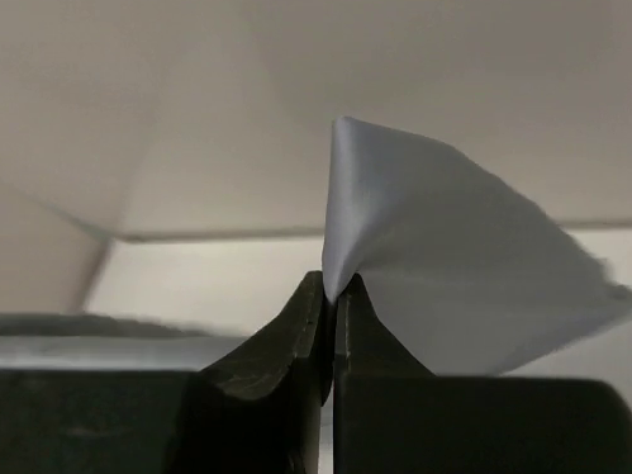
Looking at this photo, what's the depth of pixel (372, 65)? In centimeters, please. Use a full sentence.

The picture puts pixel (372, 65) at a depth of 37.5cm.

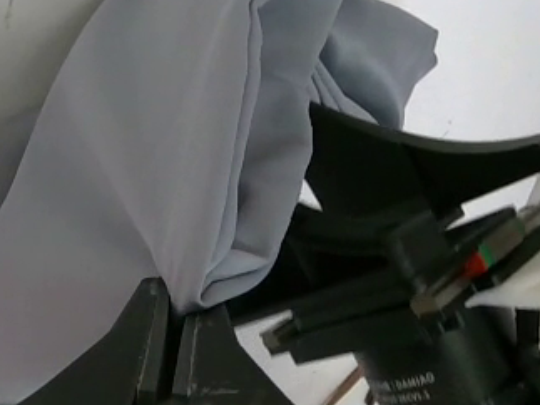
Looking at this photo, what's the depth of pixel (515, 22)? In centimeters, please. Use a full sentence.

The picture puts pixel (515, 22) at a depth of 63.5cm.

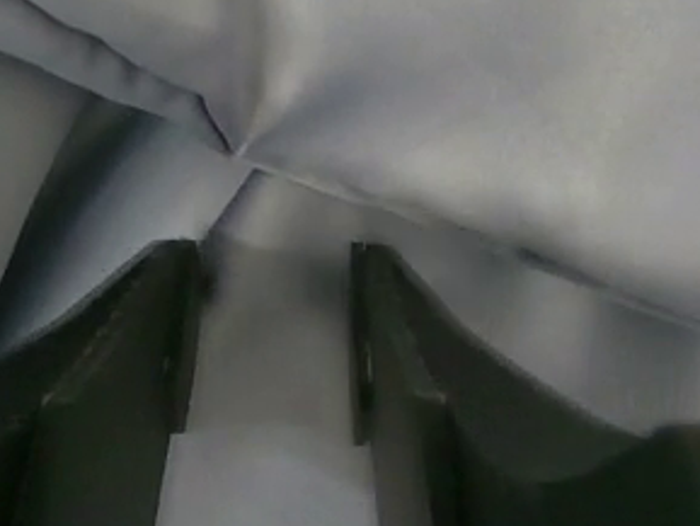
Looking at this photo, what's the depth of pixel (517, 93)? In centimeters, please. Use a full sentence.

The picture puts pixel (517, 93) at a depth of 13.1cm.

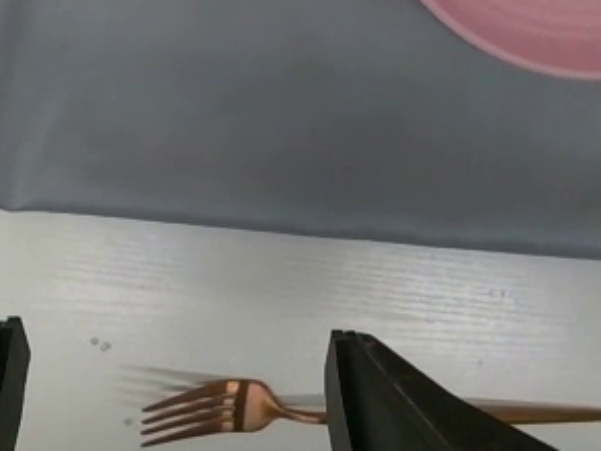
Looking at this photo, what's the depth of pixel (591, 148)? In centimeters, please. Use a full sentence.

The picture puts pixel (591, 148) at a depth of 33.5cm.

